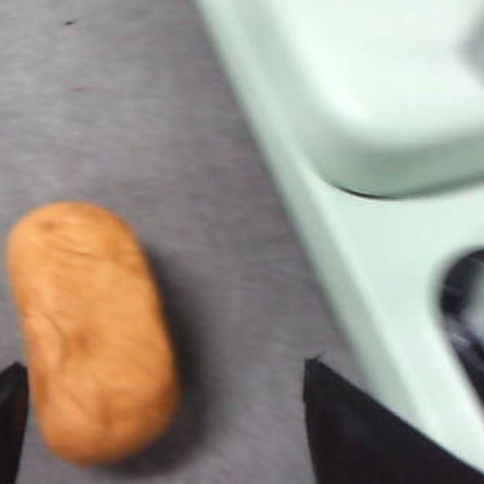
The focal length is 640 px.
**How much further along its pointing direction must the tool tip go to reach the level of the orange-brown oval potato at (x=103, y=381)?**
6.5 cm.

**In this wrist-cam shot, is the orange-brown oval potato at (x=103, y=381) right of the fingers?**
No.

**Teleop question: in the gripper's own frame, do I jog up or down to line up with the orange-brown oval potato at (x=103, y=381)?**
Down.

